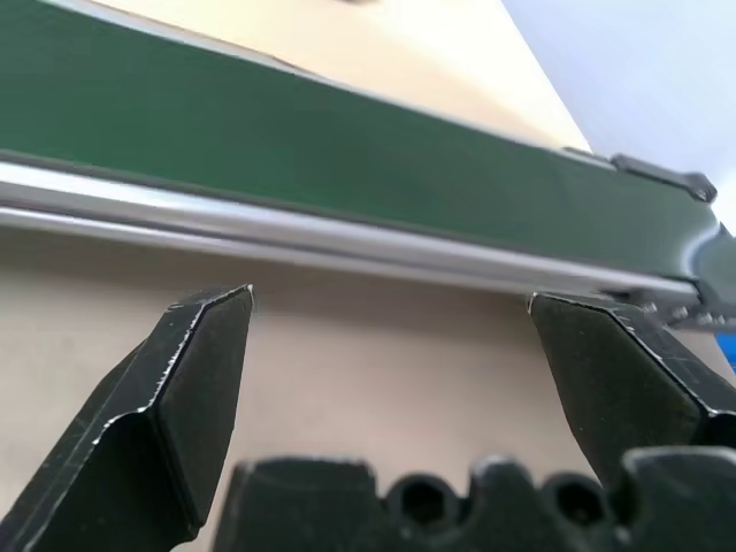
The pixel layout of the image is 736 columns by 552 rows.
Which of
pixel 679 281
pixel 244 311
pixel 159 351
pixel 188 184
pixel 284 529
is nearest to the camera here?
pixel 284 529

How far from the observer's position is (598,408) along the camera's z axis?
78mm

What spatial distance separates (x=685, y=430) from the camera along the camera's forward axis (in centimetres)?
6.1

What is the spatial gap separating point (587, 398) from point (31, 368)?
0.520ft

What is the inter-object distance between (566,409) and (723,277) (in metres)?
0.241

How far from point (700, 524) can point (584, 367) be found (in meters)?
0.038

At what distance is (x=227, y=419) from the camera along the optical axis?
0.081 meters

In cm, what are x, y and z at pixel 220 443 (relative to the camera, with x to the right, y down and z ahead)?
(-2.4, 2.9, 7.7)

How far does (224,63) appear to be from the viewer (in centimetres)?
18.3

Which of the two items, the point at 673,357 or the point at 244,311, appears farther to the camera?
the point at 244,311

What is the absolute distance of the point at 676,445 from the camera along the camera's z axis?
0.203ft

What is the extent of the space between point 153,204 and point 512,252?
0.470 feet

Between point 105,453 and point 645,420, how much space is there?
0.246 ft

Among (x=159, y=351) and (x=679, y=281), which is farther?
(x=679, y=281)

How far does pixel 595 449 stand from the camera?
7.9cm

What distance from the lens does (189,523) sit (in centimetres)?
6.7

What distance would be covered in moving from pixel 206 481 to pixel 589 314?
71 mm

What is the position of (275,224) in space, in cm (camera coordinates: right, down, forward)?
(-3.0, -1.7, 15.4)

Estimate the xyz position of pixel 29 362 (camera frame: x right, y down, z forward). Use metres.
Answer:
(-0.106, 0.028, 0.143)

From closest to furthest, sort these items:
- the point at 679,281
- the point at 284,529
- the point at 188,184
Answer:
the point at 284,529 → the point at 188,184 → the point at 679,281

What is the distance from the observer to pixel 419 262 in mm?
184

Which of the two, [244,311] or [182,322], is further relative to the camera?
[244,311]

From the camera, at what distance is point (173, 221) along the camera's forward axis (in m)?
0.145
